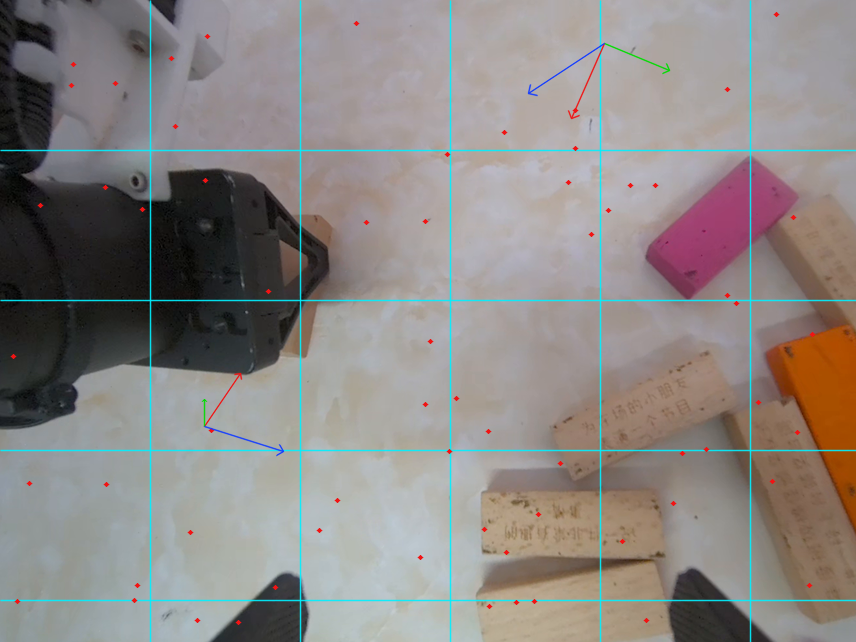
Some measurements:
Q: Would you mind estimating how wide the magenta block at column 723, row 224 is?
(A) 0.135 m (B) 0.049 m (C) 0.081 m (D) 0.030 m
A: D
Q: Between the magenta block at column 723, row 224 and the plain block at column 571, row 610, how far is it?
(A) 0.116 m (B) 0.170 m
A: B
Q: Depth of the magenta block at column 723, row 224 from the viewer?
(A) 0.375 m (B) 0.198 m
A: B
